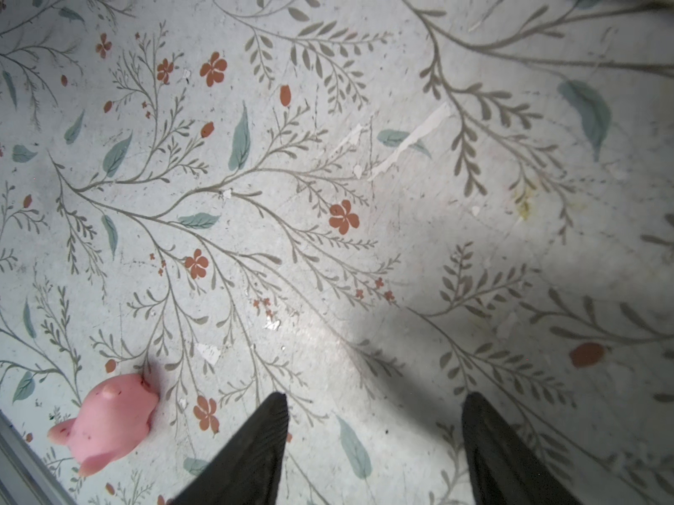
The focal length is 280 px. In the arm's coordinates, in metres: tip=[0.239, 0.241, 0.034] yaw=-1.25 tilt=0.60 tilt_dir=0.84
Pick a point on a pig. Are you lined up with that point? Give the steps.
Pig: at (110, 425)
Going straight down, the gripper lands at: (392, 378)
Offset right in the picture ≈ -0.141 m
Offset up in the picture ≈ -0.030 m
Picture right, in the arm's axes = (cos(yaw), sin(yaw)) = (cos(-1.25), sin(-1.25)) = (0.315, -0.949)
Picture up, in the arm's axes = (-sin(yaw), cos(yaw)) = (0.949, 0.315)
Move = offset right × picture right + offset up × picture up = -0.141 × (0.315, -0.949) + (-0.030) × (0.949, 0.315) = (-0.073, 0.124) m
New position = tip + move = (0.239, 0.241) + (-0.073, 0.124) = (0.166, 0.365) m
Length of the move = √((-0.073)² + 0.124²) = 0.144 m
Lined up (within 0.02 m)? 0.144 ≥ 0.02, so no
